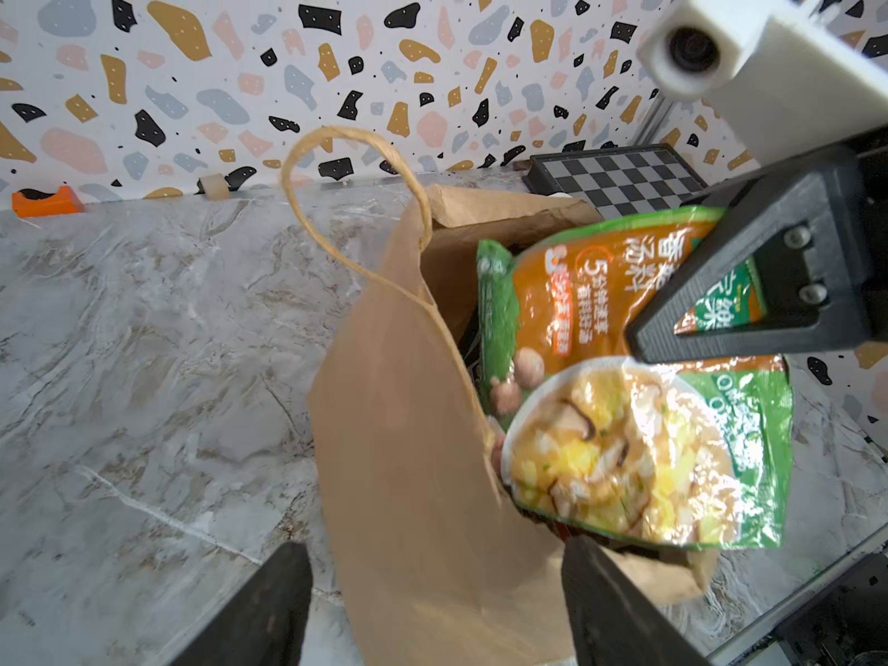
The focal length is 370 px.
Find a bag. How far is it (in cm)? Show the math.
Position in the image: (650, 454)
Edge pixels: (631, 216), (641, 541)
Span in pixels = √((641 − 631)² + (541 − 216)²) = 325 px
True span ≈ 11.8 cm
Depth = focal length × true span ÷ span in pixels = 370 × 11.8 ÷ 325 = 13.4 cm
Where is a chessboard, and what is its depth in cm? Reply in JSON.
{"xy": [639, 178], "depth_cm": 70.6}
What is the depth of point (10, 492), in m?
0.333
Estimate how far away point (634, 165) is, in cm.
72.5
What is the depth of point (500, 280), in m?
0.171
